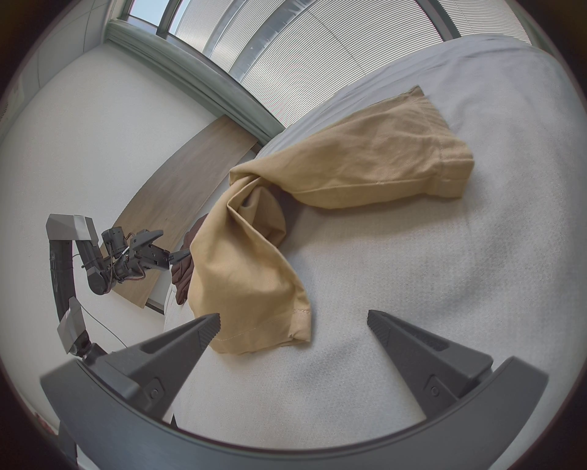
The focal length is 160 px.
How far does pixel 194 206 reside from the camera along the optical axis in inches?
35.19

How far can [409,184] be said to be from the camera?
0.081 meters

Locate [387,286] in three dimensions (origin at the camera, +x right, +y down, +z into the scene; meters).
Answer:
(0.053, 0.029, 0.078)

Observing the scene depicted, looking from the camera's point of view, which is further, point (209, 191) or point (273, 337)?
point (209, 191)

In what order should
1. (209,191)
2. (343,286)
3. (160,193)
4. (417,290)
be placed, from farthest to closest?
(209,191) > (160,193) > (343,286) > (417,290)

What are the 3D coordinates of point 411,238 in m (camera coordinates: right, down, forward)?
(0.071, 0.002, 0.081)

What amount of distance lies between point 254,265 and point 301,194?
0.071 meters

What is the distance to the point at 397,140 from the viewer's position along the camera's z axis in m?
0.086

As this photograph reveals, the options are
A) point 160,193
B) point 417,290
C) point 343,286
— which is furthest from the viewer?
point 160,193

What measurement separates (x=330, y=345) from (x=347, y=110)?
43.8cm

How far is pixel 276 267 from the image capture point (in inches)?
4.49

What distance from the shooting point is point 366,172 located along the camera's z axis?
0.102 meters

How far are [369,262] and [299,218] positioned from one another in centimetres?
10.8

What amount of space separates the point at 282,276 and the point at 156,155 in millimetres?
1269

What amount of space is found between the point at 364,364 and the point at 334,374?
0.019 metres

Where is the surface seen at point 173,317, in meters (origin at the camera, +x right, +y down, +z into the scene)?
(-0.390, 0.264, 0.402)

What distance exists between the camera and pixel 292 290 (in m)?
0.110

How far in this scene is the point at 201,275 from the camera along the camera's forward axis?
98mm

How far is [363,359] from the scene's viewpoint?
0.064 m

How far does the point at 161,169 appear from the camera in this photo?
2.572 ft

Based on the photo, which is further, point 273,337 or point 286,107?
point 286,107

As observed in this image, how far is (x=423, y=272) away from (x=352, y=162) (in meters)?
0.088

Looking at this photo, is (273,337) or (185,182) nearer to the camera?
(273,337)
